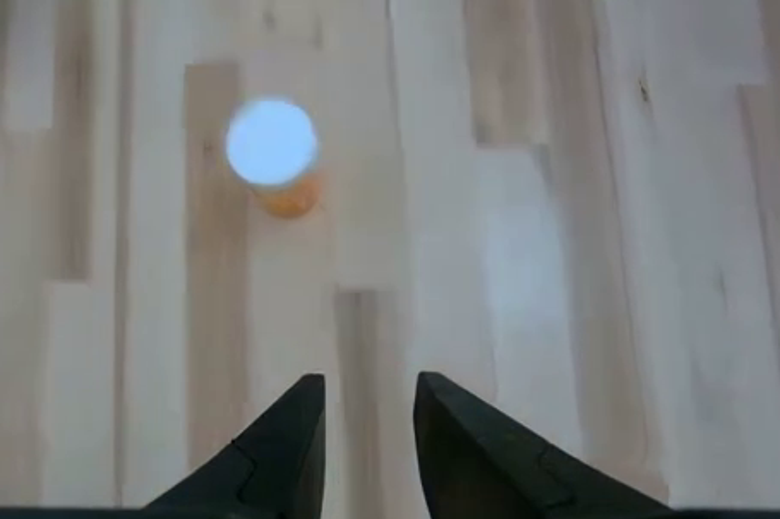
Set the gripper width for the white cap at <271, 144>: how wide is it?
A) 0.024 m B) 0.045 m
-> B)
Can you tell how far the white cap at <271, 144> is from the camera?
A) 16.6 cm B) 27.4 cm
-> B)
